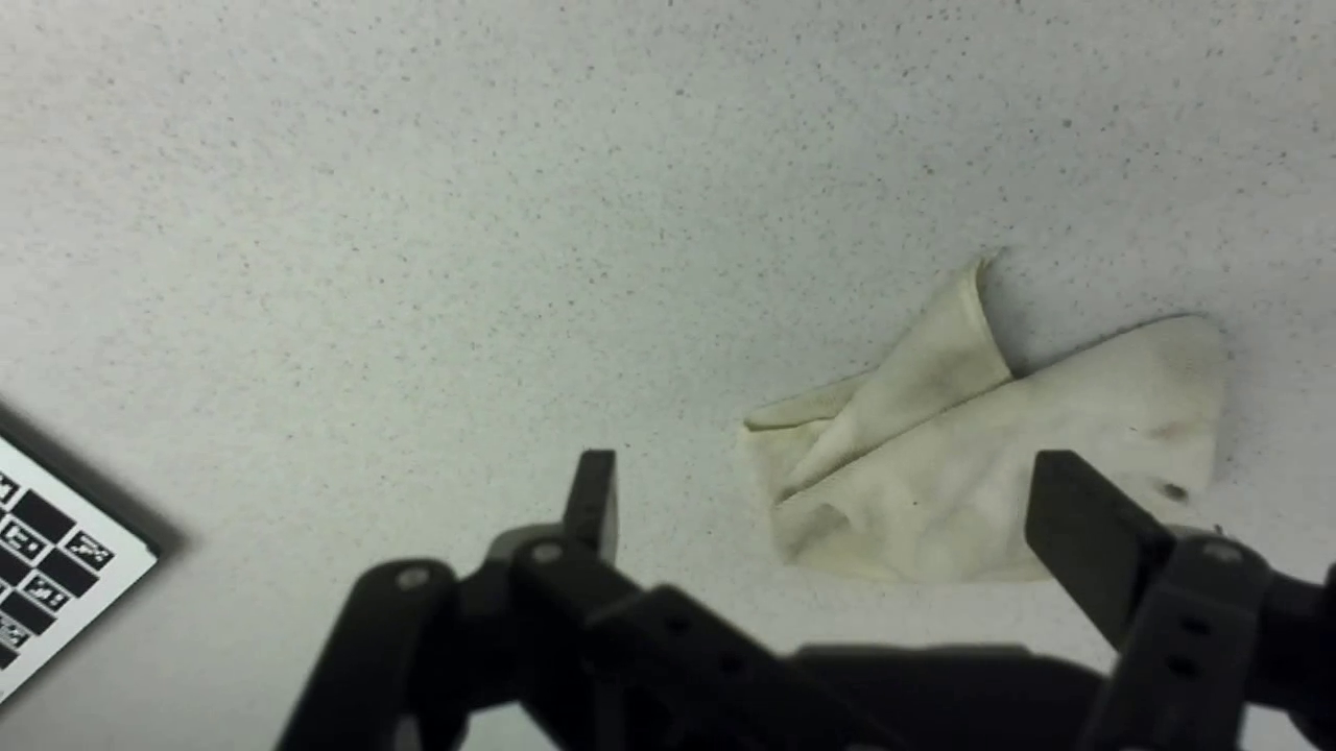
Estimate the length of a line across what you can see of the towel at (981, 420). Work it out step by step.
True span ~ 20.5 cm
Edge pixels: (749, 415), (1217, 426)
Apparent span = sqrt((1217 - 749)**2 + (426 - 415)**2) = 468 px
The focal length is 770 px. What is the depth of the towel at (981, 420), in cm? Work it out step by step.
Distance from the camera = focal length * true span / apparent span = 770 * 20.5 / 468 = 33.7 cm
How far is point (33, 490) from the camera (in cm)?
43.0
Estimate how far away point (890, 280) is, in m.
0.320
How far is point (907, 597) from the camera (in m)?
0.419
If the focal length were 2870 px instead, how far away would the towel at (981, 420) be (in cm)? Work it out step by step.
Distance from the camera = focal length * true span / apparent span = 2870 * 20.5 / 468 = 125.7 cm
